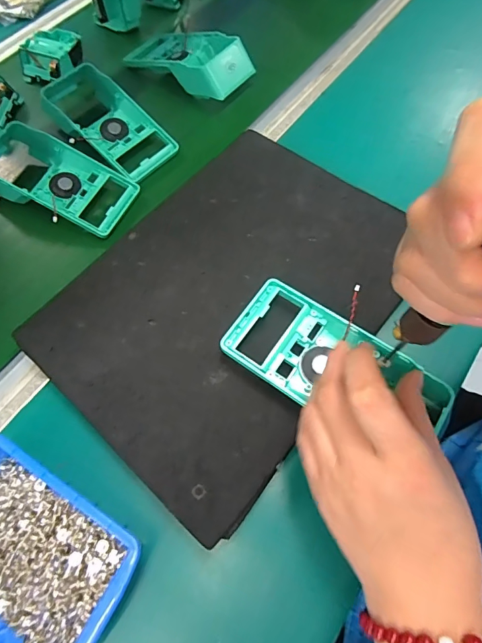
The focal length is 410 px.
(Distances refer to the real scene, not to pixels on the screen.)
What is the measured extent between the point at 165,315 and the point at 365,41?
52.0 cm

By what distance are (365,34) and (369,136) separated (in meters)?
0.211

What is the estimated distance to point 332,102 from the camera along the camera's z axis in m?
0.517

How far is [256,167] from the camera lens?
438 mm

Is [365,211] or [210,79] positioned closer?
[365,211]

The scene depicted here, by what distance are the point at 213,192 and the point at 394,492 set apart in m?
0.323

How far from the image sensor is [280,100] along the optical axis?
1.760 feet

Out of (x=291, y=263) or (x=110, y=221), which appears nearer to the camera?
(x=291, y=263)

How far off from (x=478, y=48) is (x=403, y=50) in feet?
0.362

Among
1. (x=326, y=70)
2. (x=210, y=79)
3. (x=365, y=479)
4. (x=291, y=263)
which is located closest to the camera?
(x=365, y=479)

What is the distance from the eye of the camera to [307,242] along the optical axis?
40.3cm

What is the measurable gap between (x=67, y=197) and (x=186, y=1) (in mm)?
449

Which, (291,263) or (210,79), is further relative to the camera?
(210,79)

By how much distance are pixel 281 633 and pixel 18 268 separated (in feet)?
1.335

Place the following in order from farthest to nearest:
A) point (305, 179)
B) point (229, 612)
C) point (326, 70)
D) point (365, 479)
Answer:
1. point (326, 70)
2. point (305, 179)
3. point (229, 612)
4. point (365, 479)

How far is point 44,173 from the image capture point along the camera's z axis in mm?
486

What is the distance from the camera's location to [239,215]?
1.360 feet

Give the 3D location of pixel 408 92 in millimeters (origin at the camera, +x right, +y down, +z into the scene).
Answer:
(217, -300, 525)

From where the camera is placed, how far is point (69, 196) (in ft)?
1.468

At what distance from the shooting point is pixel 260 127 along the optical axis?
1.700ft

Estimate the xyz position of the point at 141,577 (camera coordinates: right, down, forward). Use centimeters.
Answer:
(-7.4, 18.6, 31.0)

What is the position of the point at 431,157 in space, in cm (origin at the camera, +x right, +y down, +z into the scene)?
(23.5, -20.6, 50.9)

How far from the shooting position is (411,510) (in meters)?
0.215
